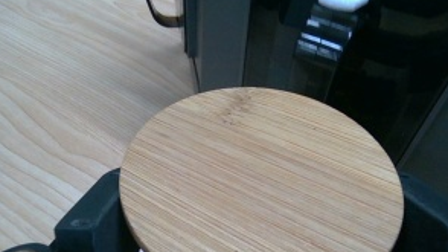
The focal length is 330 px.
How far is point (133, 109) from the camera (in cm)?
24.3
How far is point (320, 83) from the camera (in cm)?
11.5
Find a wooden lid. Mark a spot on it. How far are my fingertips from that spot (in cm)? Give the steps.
Where the fingertips would meet: at (249, 191), depth ≈ 11.2 cm
Wooden lid: at (262, 199), depth ≈ 6.3 cm
Forward = object depth - fingertip depth = 6.3 - 11.2 = -4.9 cm
Right of the fingertips ≈ -0.1 cm
Down from the fingertips ≈ -0.2 cm
Distance = √(forward² + right² + down²) = √((-4.9)² + (-0.1)² + (-0.2)²) = 4.9 cm
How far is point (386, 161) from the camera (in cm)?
7.1
